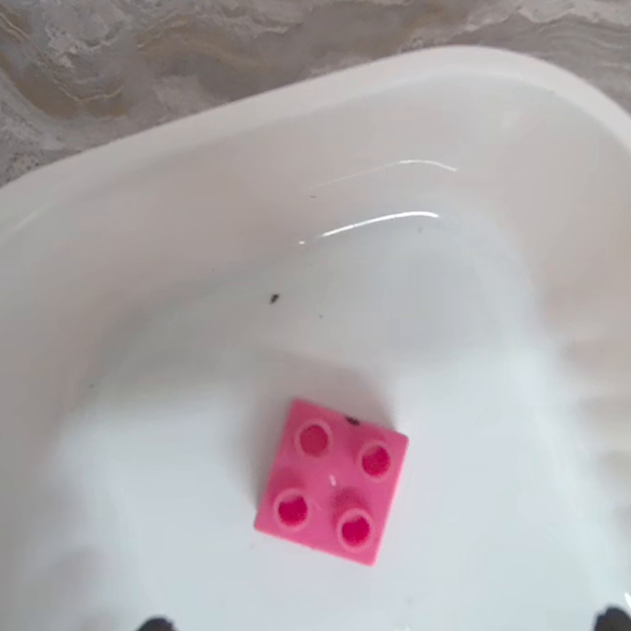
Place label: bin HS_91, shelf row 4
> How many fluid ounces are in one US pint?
There are 16 US fluid ounces in one US pint.
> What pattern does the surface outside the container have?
Marble-like swirls and veins
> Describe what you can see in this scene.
A pink toy building block with four round studs lies in a glossy white container with rounded corners. A few small dark specks are visible, and a grey-brown patterned surface shows beyond the rim. Two dark tips are just visible at the bottom edge of the photo.
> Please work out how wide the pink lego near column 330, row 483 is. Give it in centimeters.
3.1cm
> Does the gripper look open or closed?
Open
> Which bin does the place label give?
The place label gives bin HS_91.
